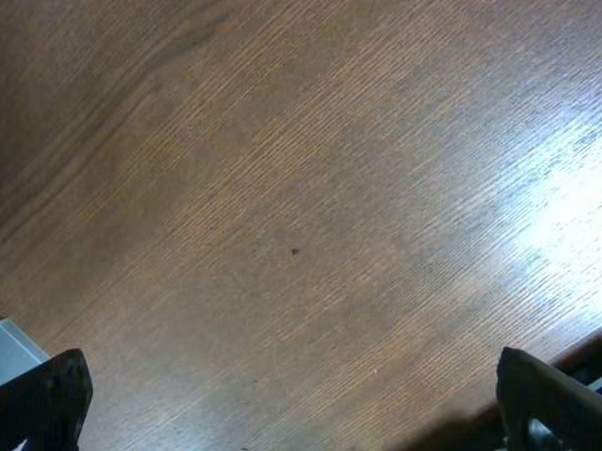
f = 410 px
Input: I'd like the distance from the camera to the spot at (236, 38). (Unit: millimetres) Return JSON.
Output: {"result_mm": 248}
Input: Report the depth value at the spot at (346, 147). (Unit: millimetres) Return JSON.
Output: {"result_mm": 259}
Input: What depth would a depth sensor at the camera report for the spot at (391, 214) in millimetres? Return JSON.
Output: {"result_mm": 267}
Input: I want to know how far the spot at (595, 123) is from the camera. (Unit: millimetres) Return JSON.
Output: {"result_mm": 249}
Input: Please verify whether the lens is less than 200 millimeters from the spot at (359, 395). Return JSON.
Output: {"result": false}
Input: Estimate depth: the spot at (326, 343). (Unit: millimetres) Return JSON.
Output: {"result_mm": 288}
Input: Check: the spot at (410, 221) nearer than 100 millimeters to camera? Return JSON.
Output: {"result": false}
